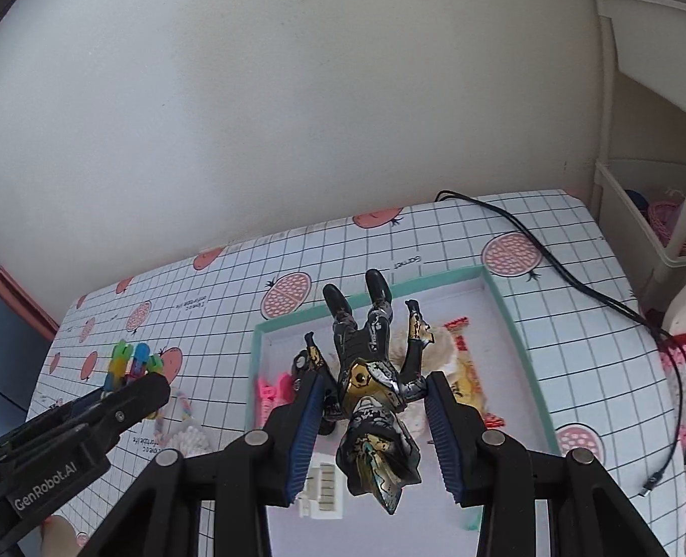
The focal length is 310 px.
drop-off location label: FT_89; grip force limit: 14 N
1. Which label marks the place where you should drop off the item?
The drop-off location label is FT_89.
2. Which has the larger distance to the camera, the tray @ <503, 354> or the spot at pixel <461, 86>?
The more distant is the spot at pixel <461, 86>.
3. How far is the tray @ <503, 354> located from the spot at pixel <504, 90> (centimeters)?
Best guess: 30.1 cm.
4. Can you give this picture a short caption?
A robot gripper holds an upside-down toy figure above a tray of small items on a patterned tablecloth.
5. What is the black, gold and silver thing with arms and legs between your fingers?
It is a toy action figure, held upside down.
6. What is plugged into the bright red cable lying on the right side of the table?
The cable is black, not red.
